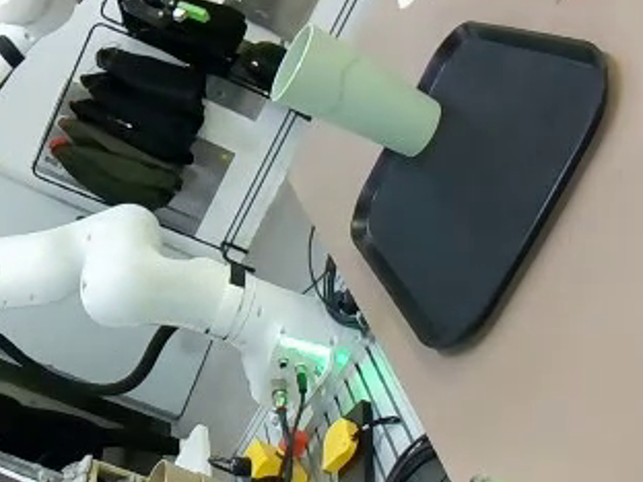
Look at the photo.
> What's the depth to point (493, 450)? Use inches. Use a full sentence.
Relative to the camera, point (493, 450) sits at a depth of 18in.
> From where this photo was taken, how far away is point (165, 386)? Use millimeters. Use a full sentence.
From the lens, point (165, 386) is about 4715mm away.
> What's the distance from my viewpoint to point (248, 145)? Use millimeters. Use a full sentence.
The distance between the lens and point (248, 145) is 4537mm.
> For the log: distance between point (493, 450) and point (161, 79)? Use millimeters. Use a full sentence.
From point (493, 450) to point (161, 79) it is 3846mm.
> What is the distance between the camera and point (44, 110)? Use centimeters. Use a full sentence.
The z-distance from the camera to point (44, 110) is 423cm.
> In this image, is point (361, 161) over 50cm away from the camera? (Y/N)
Y
